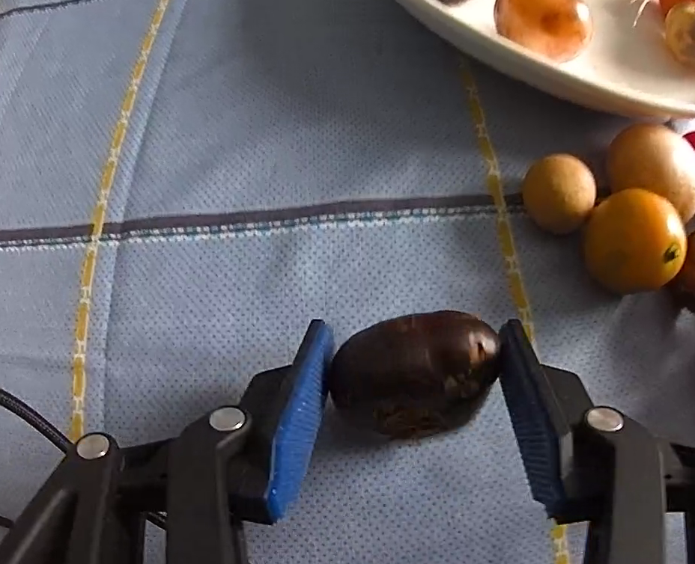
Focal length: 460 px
- Which of these is closer to the viewer: the dark brown fruit located at [416, 371] or the blue checked tablecloth located at [195, 144]?
- the dark brown fruit
- Which is nearer to us in this shot, pixel [388, 534] or pixel [439, 390]?
- pixel [439, 390]
- quick check: pixel [371, 336] or pixel [371, 303] closer to cam?
- pixel [371, 336]
- How far away does pixel [105, 114] sit from the point where this was shot? A rough figure will do.
- 7 in
- Straight-line distance, the blue checked tablecloth located at [195, 144] to the dark brown fruit located at [416, 371]? A rough figure will do.
- 5 in
- Okay, pixel [400, 335] versus pixel [354, 31]: which one's closer to the camera?
- pixel [400, 335]
